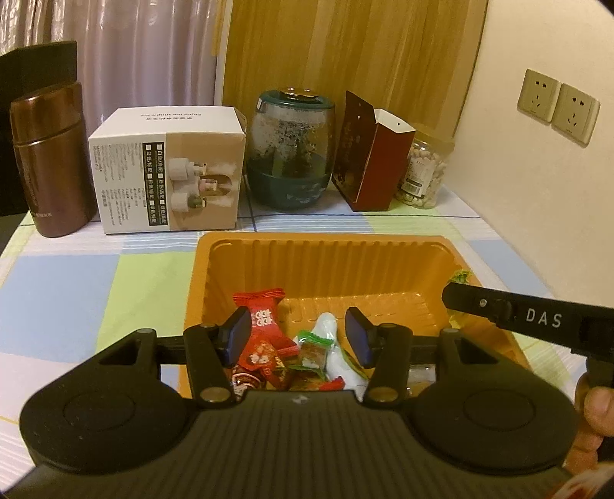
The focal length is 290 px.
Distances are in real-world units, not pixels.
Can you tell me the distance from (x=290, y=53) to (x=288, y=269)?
0.339 metres

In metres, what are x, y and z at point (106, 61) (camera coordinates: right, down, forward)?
(-0.810, -0.765, 0.817)

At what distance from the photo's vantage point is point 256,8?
31.9cm

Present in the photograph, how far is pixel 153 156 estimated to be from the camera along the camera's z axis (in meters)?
0.277

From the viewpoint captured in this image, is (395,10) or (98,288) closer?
(98,288)

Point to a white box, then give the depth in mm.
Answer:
(169,173), 294 mm

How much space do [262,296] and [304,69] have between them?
0.363m

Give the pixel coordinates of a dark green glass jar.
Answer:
[291,153]

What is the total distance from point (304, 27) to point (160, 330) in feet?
1.494

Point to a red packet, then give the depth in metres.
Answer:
(263, 316), 0.236 metres

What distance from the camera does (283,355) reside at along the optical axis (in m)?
0.221

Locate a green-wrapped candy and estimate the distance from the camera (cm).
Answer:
(312, 351), 22.2 cm

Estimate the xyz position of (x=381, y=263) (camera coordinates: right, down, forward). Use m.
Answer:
(0.086, 0.021, 0.296)

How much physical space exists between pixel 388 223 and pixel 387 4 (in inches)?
15.39

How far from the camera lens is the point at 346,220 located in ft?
1.394

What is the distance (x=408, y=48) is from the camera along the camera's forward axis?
413 mm

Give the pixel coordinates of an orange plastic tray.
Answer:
(325, 265)

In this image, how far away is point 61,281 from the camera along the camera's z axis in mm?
241

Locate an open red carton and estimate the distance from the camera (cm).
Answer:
(368,153), 38.9 cm

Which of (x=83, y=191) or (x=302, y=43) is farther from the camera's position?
(x=302, y=43)

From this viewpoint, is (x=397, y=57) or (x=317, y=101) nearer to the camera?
(x=317, y=101)

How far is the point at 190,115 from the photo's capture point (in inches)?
12.73

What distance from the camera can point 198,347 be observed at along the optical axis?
0.083 meters
